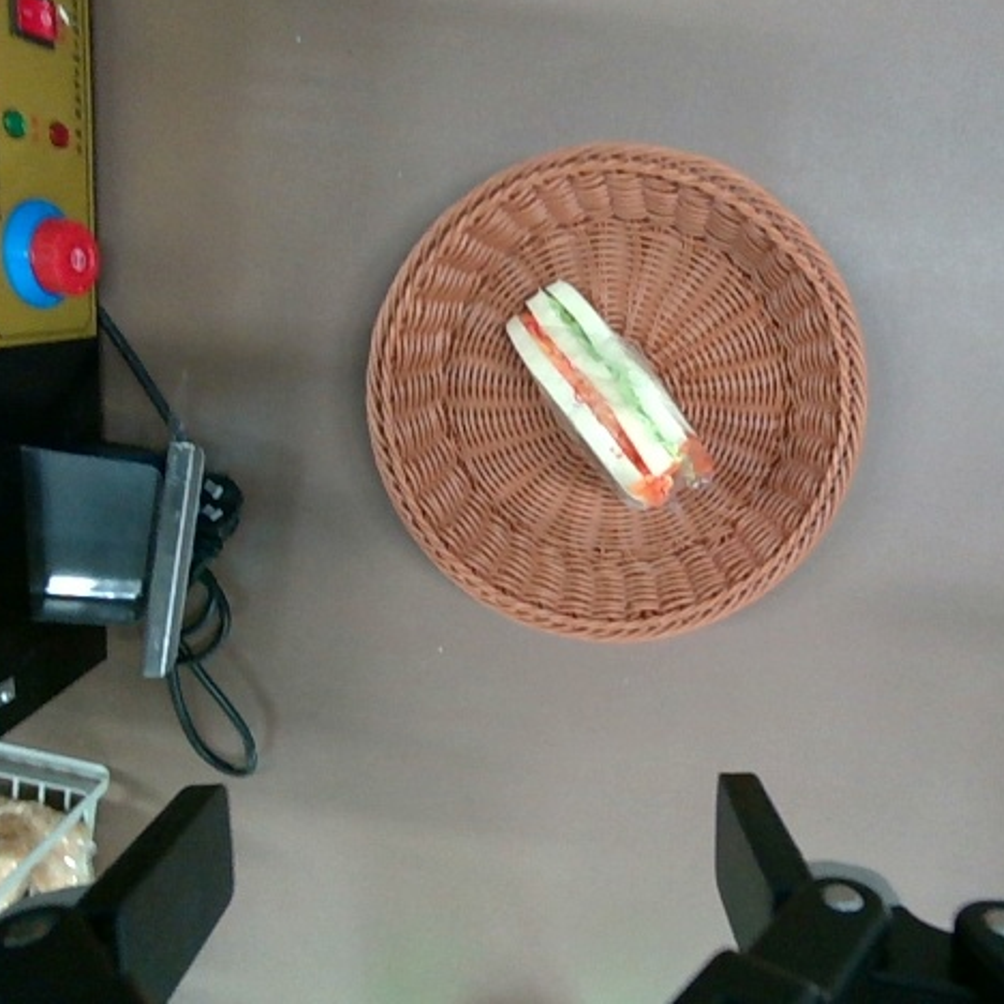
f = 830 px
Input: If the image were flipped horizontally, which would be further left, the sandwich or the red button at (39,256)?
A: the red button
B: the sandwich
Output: B
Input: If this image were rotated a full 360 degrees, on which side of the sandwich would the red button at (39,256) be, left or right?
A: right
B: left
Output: B
